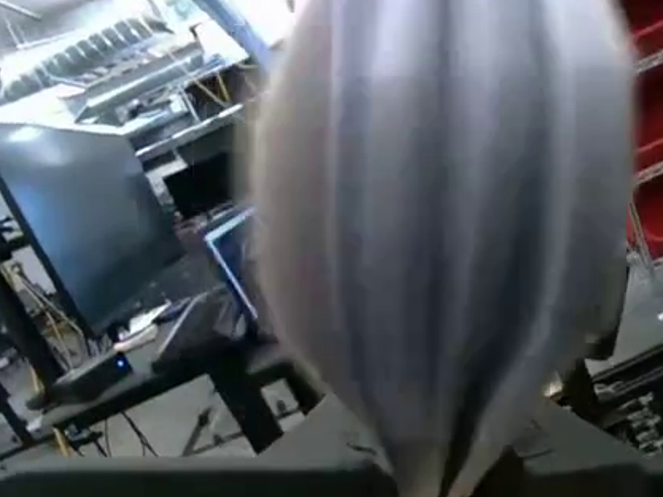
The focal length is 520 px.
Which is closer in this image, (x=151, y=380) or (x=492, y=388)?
(x=492, y=388)

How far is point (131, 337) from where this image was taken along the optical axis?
1.31 metres

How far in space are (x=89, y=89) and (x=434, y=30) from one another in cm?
497.4

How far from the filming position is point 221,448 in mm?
2726

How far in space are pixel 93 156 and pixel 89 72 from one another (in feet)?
11.78

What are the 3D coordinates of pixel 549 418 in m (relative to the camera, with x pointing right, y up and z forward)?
(0.029, -0.022, 0.065)

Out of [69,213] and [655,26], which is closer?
[69,213]

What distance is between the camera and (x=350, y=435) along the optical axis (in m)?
0.06

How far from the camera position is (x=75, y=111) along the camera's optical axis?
4464mm

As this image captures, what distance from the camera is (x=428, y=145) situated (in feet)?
0.18

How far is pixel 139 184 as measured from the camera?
149.2 cm

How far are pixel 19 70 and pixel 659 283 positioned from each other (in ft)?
14.35

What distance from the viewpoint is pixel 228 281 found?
1.09 metres

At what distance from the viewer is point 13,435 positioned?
4190 mm

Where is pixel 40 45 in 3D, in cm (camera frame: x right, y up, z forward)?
(-209.1, 146.9, 393.9)

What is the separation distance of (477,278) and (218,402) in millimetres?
3415

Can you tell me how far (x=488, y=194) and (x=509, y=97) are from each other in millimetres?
10

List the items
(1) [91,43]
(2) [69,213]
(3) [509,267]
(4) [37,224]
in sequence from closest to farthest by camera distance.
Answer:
1. (3) [509,267]
2. (4) [37,224]
3. (2) [69,213]
4. (1) [91,43]

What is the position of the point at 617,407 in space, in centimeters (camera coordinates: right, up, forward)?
(43.1, -24.0, 73.0)

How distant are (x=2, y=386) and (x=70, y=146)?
11.489 feet

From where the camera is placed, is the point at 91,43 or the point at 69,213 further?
the point at 91,43

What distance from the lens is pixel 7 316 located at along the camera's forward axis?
1.10 metres

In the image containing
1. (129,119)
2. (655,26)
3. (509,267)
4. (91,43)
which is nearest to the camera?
(509,267)
